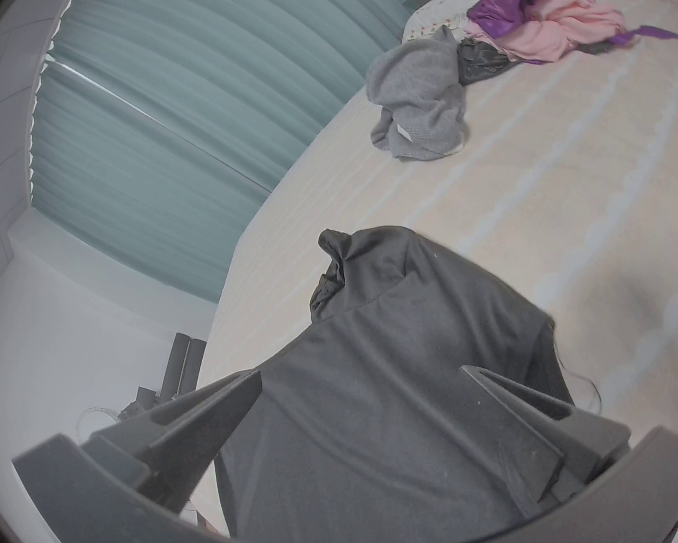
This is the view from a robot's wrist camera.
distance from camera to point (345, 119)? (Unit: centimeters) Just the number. 71.7
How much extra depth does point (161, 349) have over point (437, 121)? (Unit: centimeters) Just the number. 161.8
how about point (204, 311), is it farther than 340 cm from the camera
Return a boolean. False
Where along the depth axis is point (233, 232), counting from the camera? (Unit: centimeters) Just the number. 173.8
